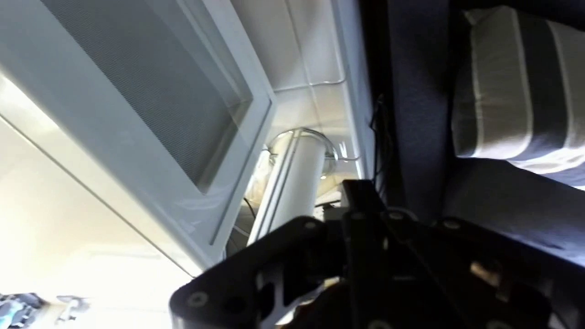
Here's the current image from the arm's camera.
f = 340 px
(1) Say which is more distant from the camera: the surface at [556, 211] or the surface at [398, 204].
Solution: surface at [398, 204]
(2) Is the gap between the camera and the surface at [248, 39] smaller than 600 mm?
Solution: yep
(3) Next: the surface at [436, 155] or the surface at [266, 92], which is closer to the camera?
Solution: surface at [266, 92]
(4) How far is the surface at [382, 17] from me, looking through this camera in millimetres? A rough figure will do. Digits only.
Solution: 719
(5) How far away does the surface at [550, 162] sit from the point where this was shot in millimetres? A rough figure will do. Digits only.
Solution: 688
